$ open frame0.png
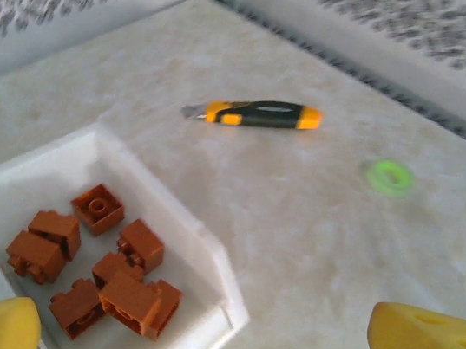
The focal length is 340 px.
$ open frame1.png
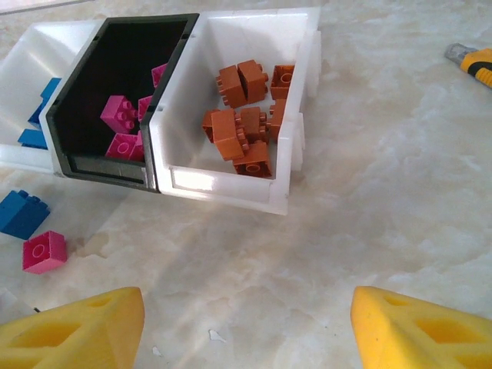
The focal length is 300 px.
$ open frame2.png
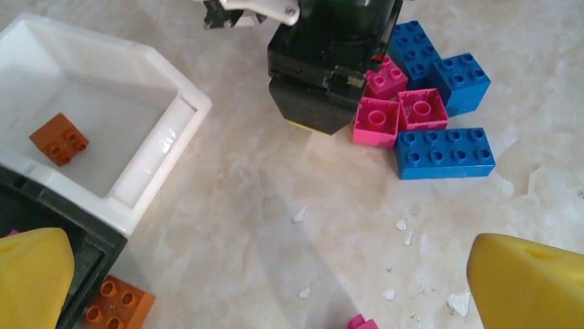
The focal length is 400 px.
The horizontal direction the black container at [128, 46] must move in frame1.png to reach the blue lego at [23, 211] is left.
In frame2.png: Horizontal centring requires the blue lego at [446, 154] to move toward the left.
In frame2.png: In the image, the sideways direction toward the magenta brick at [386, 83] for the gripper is right.
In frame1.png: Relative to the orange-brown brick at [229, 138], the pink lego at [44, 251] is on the left in the image.
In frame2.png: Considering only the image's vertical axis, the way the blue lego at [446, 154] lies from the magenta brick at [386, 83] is down.
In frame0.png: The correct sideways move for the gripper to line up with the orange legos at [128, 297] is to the left.
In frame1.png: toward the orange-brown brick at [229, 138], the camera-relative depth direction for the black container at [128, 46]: closer
